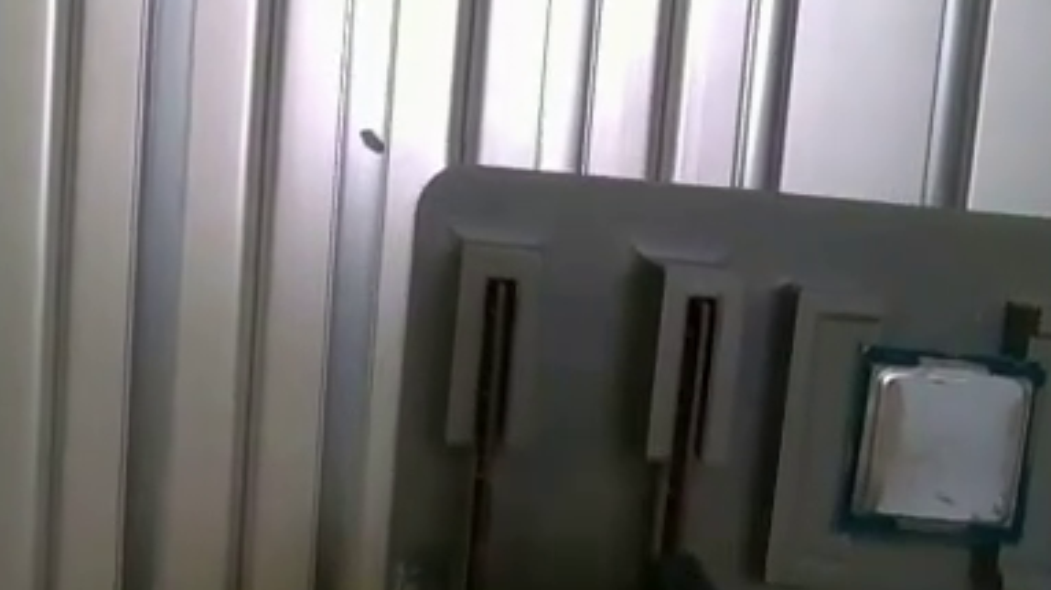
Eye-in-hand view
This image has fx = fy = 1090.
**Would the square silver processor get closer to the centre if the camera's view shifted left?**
no

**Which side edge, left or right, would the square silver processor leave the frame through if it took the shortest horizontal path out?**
right

